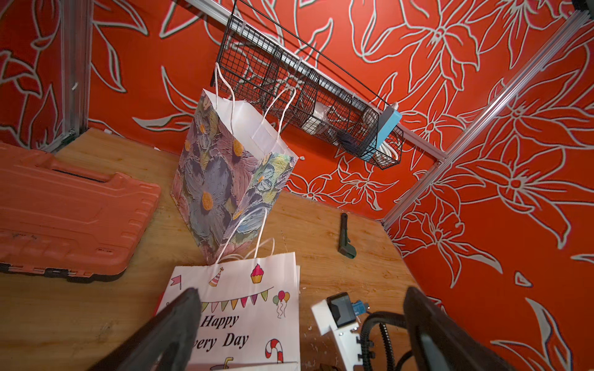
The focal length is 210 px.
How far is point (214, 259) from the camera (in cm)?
42.6
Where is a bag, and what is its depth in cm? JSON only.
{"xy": [238, 161], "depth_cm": 34.1}
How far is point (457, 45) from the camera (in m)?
0.656
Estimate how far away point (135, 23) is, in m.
0.462
